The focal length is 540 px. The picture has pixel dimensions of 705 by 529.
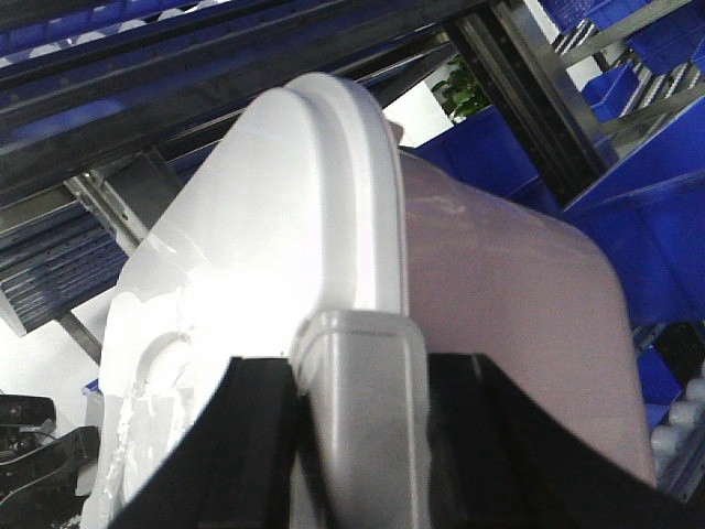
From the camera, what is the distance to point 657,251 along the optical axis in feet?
2.069

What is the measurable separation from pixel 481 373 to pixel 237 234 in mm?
94

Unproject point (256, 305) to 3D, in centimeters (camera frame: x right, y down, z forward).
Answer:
(-2.6, 1.6, 14.8)

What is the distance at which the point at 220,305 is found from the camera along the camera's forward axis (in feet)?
0.552

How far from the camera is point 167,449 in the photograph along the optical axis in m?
0.185

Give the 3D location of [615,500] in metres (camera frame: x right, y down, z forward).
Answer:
(0.032, 0.031, 0.067)

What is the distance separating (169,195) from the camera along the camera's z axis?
1.543 ft

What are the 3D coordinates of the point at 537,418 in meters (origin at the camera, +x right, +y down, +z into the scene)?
(0.030, 0.028, 0.088)

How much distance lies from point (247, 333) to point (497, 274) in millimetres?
82

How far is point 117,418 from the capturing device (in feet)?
0.786

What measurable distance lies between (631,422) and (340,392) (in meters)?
0.162

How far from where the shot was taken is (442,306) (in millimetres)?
157

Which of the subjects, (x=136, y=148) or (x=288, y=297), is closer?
(x=288, y=297)

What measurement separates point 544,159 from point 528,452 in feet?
2.964

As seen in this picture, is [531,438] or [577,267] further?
[577,267]

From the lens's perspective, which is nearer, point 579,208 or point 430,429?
point 430,429

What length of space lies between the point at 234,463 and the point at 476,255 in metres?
0.113

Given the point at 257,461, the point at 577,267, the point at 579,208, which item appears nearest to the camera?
the point at 257,461

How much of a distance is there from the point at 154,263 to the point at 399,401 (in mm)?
172

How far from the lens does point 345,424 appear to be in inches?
3.66

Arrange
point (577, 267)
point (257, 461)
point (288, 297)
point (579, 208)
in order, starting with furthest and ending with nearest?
point (579, 208) > point (577, 267) > point (288, 297) > point (257, 461)

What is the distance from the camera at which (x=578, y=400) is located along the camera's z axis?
0.629 ft

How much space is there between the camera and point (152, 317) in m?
0.223
